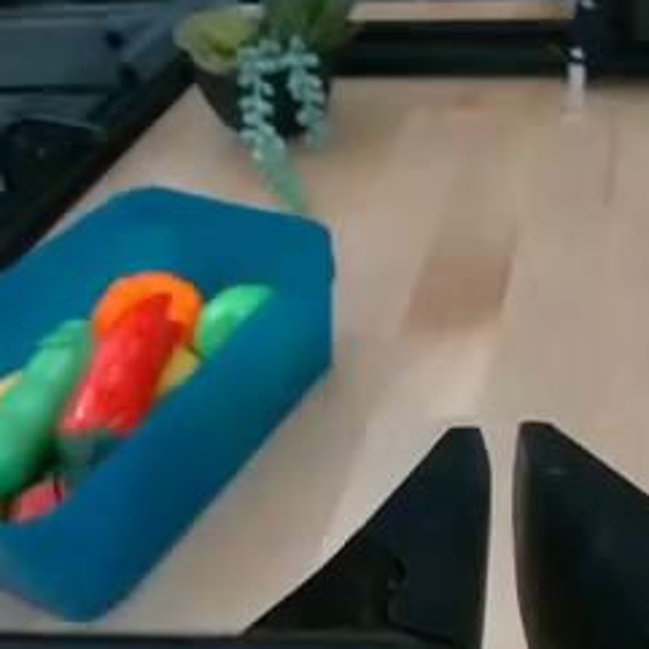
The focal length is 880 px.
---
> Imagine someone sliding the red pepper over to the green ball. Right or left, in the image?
right
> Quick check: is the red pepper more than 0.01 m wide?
yes
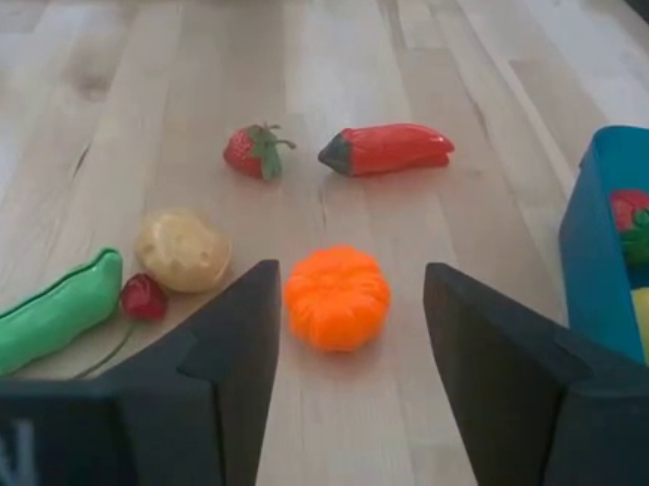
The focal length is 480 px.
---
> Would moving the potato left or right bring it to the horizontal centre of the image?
right
